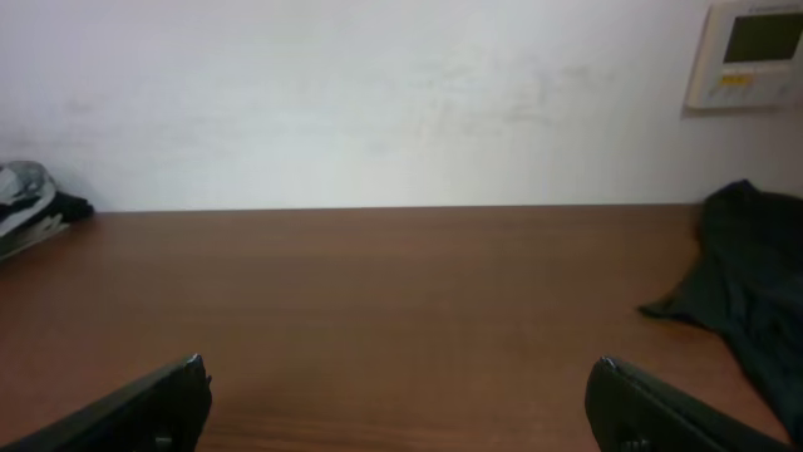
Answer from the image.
<question>Measure how far the dark cloth near (737, 296) is from the gripper's fingertips. Use a full sentence.</question>
<answer>The gap from the gripper tips to the dark cloth near (737, 296) is around 42.5 centimeters.</answer>
